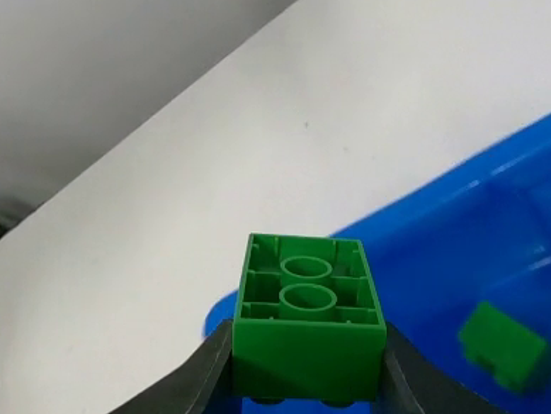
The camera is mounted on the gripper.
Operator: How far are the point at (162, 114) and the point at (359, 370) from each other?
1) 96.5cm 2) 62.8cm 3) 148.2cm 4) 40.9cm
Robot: 4
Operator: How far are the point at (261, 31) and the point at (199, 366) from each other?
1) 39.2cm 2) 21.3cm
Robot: 1
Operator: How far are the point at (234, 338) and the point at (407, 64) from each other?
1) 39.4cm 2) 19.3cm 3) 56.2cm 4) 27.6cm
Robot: 4
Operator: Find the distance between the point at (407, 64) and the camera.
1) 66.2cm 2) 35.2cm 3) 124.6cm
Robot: 2
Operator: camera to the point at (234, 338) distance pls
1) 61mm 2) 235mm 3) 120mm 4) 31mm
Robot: 3
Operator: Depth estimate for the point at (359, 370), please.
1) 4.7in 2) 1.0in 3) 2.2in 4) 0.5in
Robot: 1
